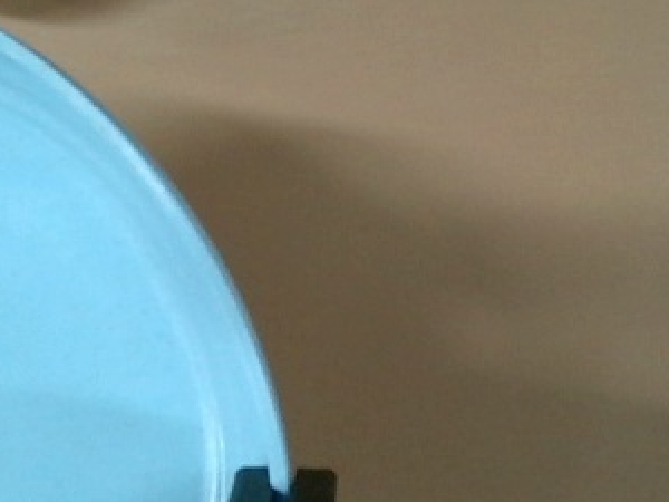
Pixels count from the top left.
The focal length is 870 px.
Ranking pixel column 250, row 467 and pixel column 293, row 257 by depth, the farther comes out as pixel column 293, row 257.
From the look of it, pixel column 547, row 288 is 31.1 centimetres from the camera.
The distance from the camera to pixel column 531, row 404 is 32.0 centimetres.
Looking through the camera, pixel column 39, row 282 is about 17.9 centimetres away.
In this image, the depth of pixel column 268, row 179 is roughly 31.4 centimetres.
As the crow flies, pixel column 39, row 282 to pixel column 268, row 179 is 14.3 centimetres.
